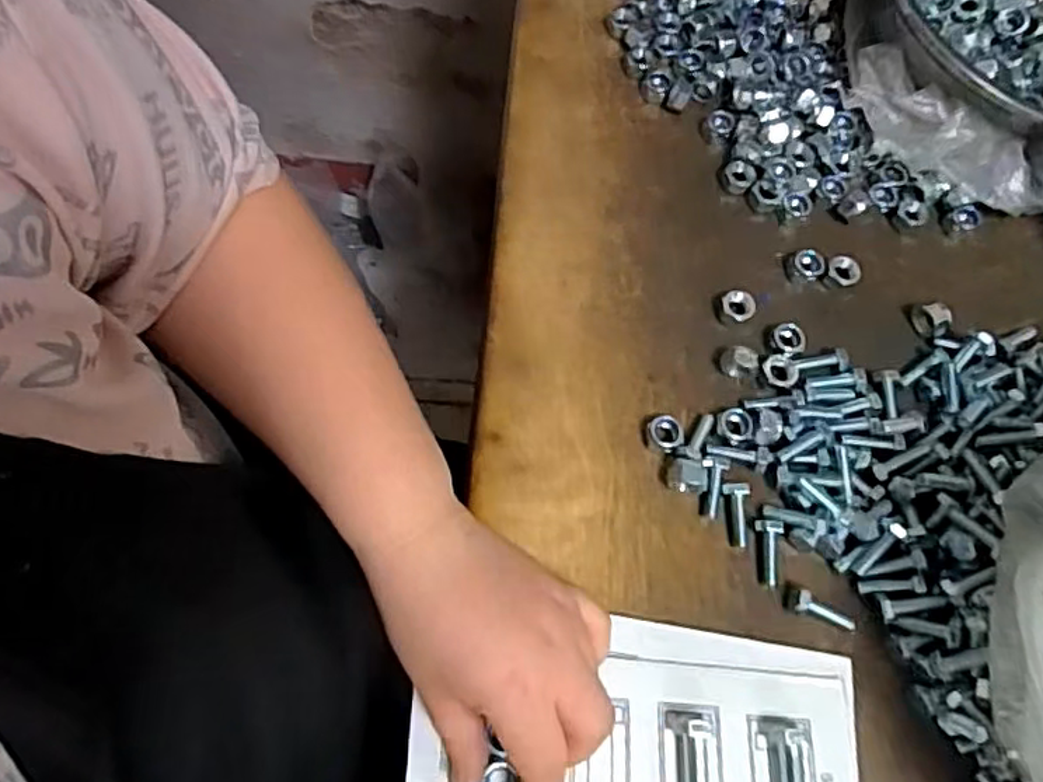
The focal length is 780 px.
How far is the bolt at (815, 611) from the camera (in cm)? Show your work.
Opposite edges: (782, 596), (854, 622)
Physical size ≈ 3.6 cm
Size in pixels = sqrt((854 - 782)^2 + (622 - 596)^2) = 77 px
Depth = focal length * physical size / size in pixels = 780 * 3.6 / 77 = 36.5 cm
